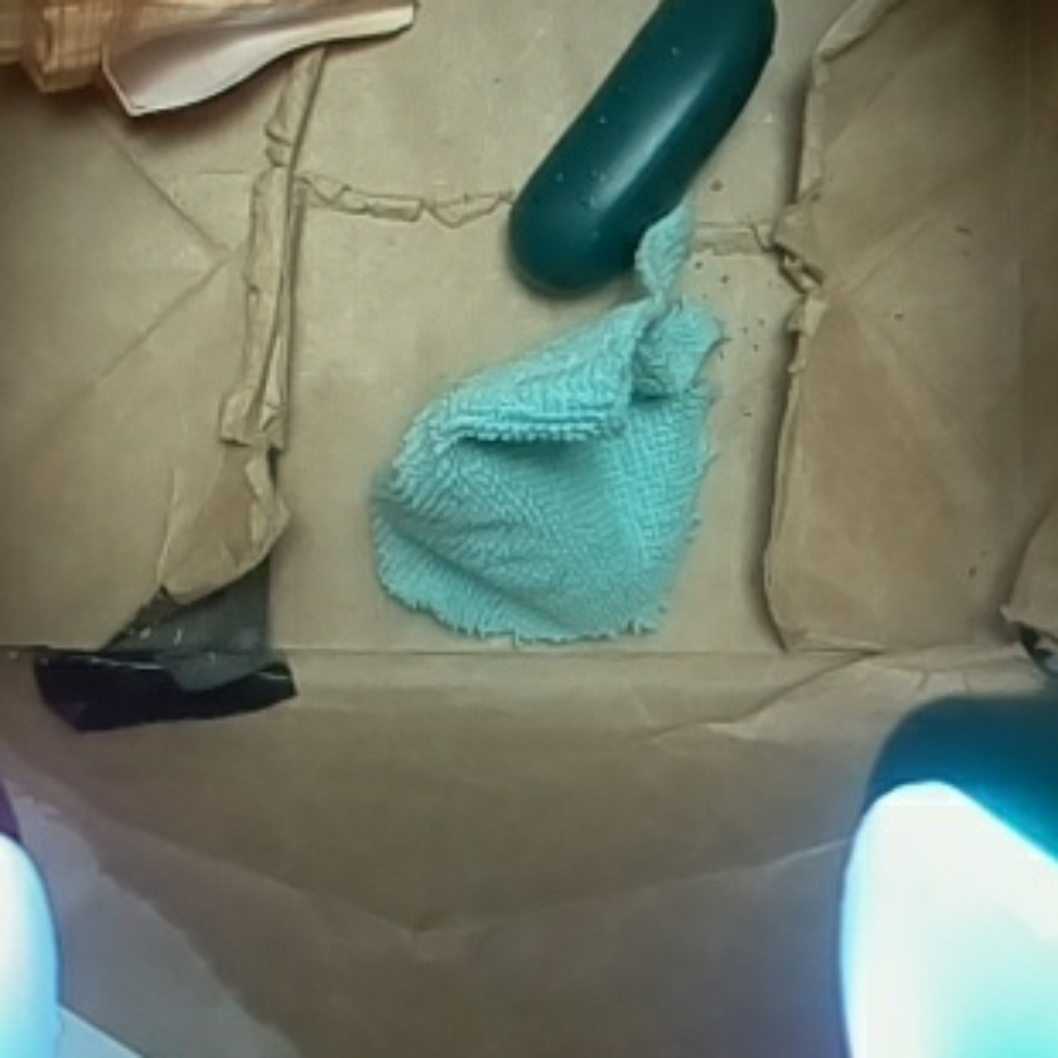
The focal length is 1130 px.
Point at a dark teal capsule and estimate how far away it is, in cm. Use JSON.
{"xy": [674, 97], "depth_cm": 20.9}
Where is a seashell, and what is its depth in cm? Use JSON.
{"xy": [110, 5], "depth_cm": 19.5}
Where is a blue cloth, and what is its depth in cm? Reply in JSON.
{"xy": [537, 496], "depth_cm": 19.5}
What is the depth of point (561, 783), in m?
0.205
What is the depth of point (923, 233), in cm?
23.1
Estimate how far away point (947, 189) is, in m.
0.229
